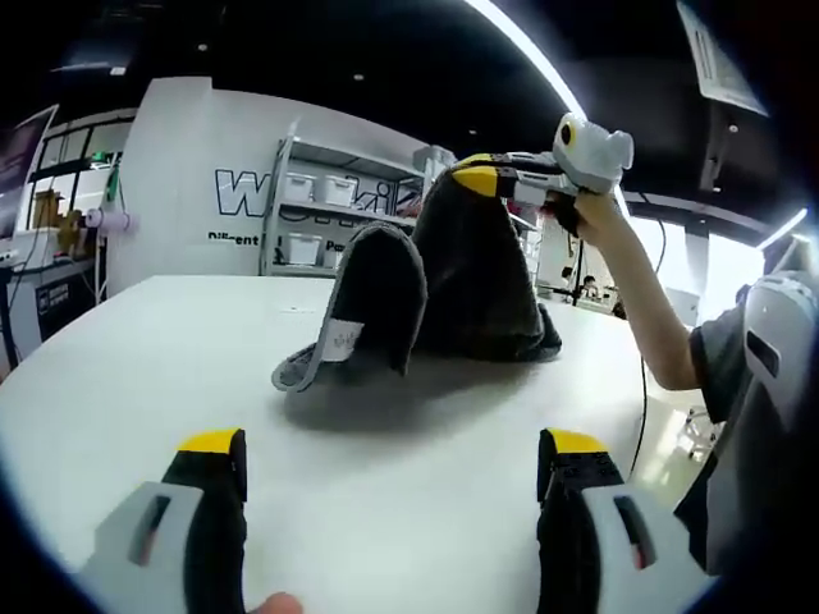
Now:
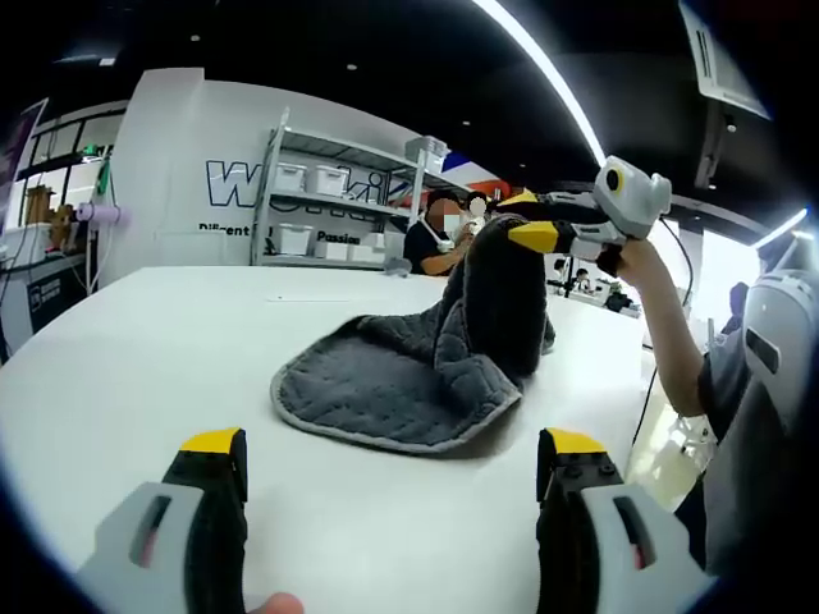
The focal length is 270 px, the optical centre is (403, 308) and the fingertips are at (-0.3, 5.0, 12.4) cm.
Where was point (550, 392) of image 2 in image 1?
[552, 396]
